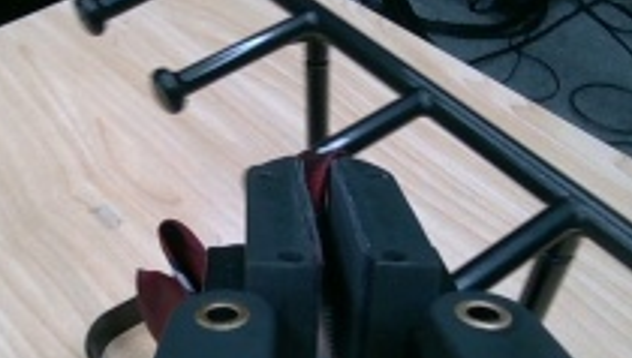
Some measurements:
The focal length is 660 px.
Find the distance between the rack at (464,136) and the camera.

15.7 cm

